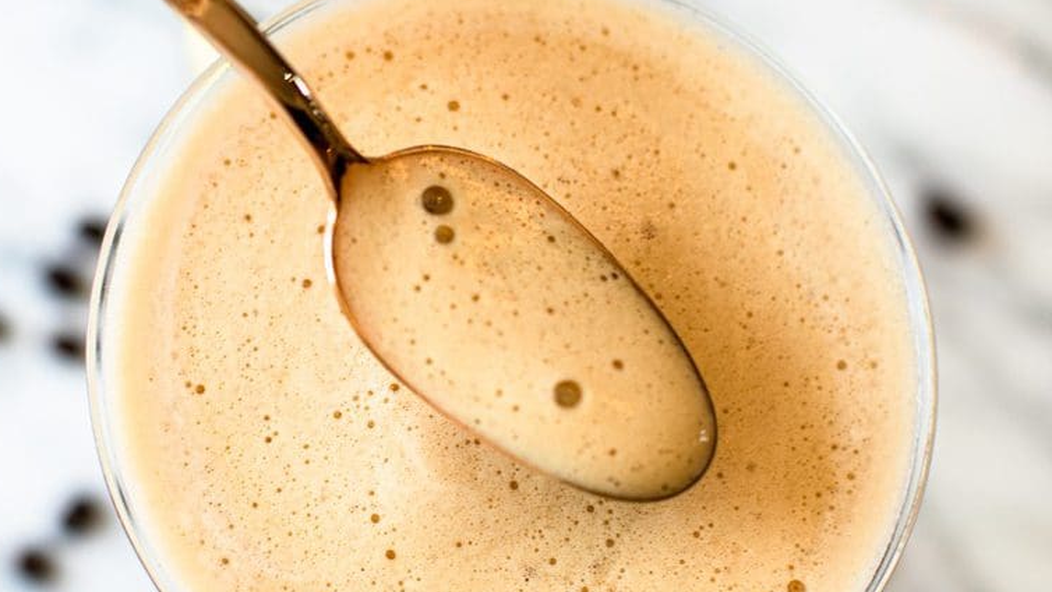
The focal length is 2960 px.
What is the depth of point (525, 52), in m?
0.33
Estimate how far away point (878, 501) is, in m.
0.33
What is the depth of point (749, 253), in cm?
33.0
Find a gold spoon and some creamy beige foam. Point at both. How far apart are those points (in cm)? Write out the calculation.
Gold spoon: pixel (391, 217), depth ~ 32.2 cm
Creamy beige foam: pixel (430, 507), depth ~ 32.8 cm
Difference across the image ~ 3.2 cm
Depth difference = 32.8 - 32.2 = 0.6 cm
Distance = sqrt(difference across the image**2 + depth difference**2) = sqrt(3.2**2 + 0.6**2) = 3.3 cm
